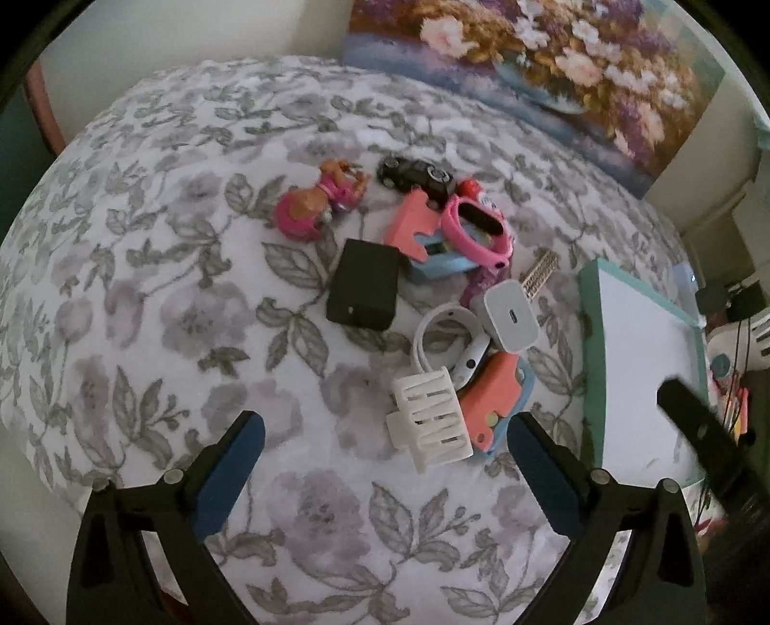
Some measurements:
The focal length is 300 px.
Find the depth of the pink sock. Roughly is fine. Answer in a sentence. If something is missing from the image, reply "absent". absent
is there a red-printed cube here No.
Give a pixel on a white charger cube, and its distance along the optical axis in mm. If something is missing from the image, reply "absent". x=511, y=316, 162 mm
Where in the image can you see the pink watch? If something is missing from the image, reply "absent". x=475, y=230
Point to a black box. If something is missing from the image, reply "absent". x=365, y=285
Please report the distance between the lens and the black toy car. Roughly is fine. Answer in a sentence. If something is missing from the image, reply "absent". Seen from the camera, the black toy car lies at a depth of 222 mm.
